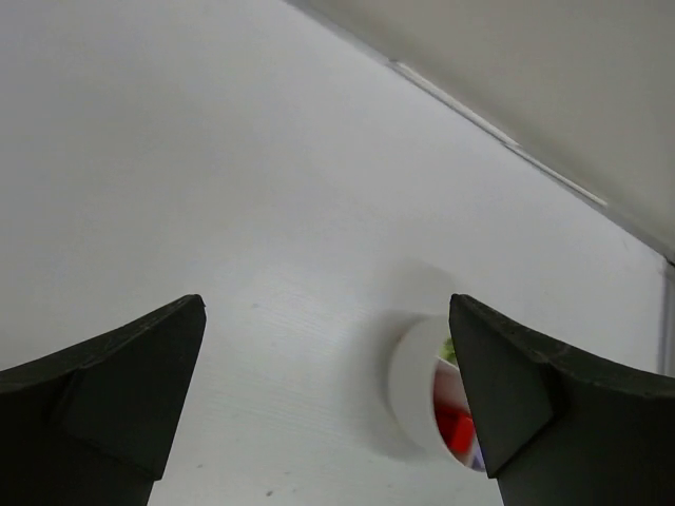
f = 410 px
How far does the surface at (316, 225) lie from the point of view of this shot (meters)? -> Somewhere near 0.440 m.
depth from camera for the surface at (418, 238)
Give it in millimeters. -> The surface at (418, 238) sits about 494 mm away.
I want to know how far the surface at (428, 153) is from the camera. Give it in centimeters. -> Around 52.1 cm.
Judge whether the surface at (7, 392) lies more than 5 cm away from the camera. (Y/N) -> Y.
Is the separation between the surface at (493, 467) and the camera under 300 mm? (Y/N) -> Y.
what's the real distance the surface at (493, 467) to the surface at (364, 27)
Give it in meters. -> It comes to 0.511 m.
